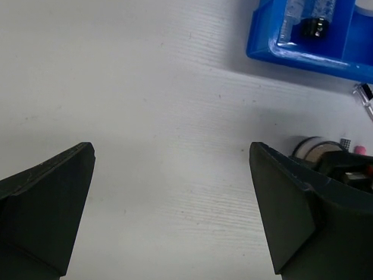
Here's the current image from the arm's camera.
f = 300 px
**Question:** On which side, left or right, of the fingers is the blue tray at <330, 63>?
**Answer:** right

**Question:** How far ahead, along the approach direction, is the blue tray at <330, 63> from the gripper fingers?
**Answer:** 134 mm

